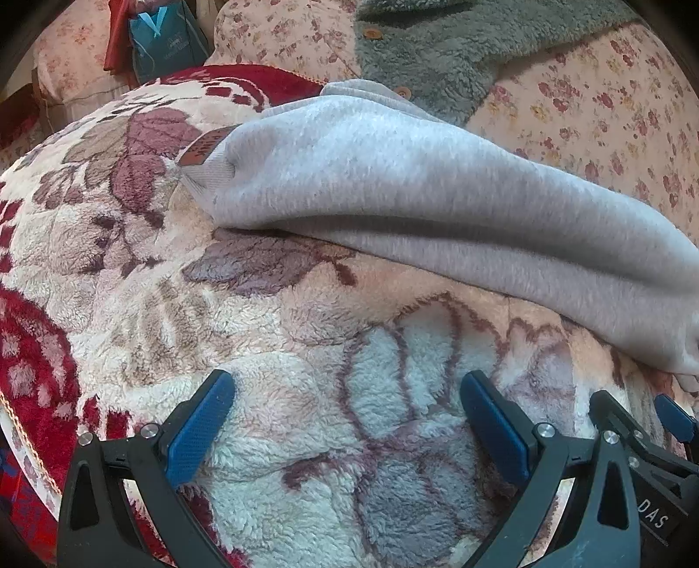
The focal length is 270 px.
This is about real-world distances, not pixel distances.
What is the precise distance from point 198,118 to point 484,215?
0.900ft

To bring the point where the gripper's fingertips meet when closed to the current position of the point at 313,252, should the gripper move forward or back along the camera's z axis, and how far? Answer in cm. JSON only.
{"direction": "forward", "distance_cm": 3.4}

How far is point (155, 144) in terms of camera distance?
0.551 ft

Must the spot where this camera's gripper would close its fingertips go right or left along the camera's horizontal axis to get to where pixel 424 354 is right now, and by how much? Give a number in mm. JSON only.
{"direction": "right", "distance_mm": 35}

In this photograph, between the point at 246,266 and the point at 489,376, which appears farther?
the point at 246,266

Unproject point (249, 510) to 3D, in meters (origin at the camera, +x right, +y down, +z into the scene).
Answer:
(-0.036, 0.079, 0.070)

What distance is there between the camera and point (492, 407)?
79 millimetres

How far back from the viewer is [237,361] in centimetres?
11.2

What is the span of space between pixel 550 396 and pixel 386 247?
124 millimetres

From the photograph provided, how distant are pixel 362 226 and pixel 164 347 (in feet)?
0.43

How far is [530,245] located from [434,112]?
226mm

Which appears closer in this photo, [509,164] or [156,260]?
[509,164]

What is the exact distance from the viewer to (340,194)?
12.6 cm

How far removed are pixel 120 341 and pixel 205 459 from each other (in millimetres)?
96

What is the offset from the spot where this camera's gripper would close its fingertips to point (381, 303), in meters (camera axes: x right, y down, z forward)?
(0.017, -0.030, 0.006)

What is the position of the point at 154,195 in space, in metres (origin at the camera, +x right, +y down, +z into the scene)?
(-0.159, -0.081, 0.168)

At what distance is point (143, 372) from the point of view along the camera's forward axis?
10.4 centimetres

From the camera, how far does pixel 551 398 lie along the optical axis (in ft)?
0.31

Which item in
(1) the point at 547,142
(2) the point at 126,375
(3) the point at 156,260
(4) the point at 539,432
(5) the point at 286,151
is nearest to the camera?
(4) the point at 539,432

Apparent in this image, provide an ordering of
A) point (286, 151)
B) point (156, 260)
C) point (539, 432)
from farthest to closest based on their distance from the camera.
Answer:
point (156, 260), point (286, 151), point (539, 432)

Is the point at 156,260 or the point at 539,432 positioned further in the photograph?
the point at 156,260

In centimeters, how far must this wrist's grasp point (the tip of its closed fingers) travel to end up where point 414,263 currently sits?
6.9

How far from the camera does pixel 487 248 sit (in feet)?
0.45

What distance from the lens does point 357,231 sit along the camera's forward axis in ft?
0.51

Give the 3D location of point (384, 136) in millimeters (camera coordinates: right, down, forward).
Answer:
(20, -85, 126)

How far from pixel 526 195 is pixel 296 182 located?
0.12 metres

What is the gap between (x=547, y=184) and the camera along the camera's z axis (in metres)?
0.09
